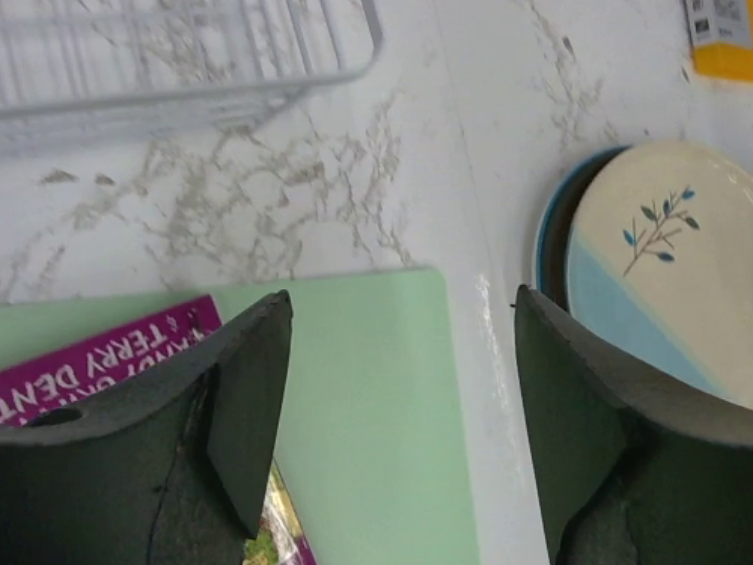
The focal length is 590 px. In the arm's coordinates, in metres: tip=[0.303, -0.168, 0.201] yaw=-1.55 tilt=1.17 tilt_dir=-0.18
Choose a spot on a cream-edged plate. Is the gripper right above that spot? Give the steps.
Cream-edged plate: at (685, 259)
Where the gripper would land: (258, 346)
Gap right in the image ~ 0.278 m
Gap up in the image ~ 0.061 m
Image right, in the arm's axes = (cos(yaw), sin(yaw)) = (cos(-1.55), sin(-1.55)) = (0.021, -1.000)
Image up, in the arm's axes = (-sin(yaw), cos(yaw)) = (1.000, 0.021)
Move = gap right * image right + gap up * image up = 0.278 * (0.021, -1.000) + 0.061 * (1.000, 0.021) = (0.067, -0.277) m
Target = tip + move = (0.303, -0.168) + (0.067, -0.277) = (0.370, -0.445) m
Distance to move = sqrt(0.067**2 + (-0.277)**2) = 0.285 m
Lined up (within 0.02 m)? 0.285 >= 0.02, so no
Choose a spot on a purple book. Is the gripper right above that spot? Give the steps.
Purple book: at (100, 362)
Where the gripper would land: (258, 346)
Gap right in the image ~ -0.074 m
Gap up in the image ~ -0.009 m
Image right, in the arm's axes = (cos(yaw), sin(yaw)) = (cos(-1.55), sin(-1.55)) = (0.021, -1.000)
Image up, in the arm's axes = (-sin(yaw), cos(yaw)) = (1.000, 0.021)
Move = gap right * image right + gap up * image up = -0.074 * (0.021, -1.000) + (-0.009) * (1.000, 0.021) = (-0.011, 0.074) m
Target = tip + move = (0.303, -0.168) + (-0.011, 0.074) = (0.292, -0.094) m
Distance to move = sqrt((-0.011)**2 + 0.074**2) = 0.075 m
Lined up (within 0.02 m)? 0.075 >= 0.02, so no
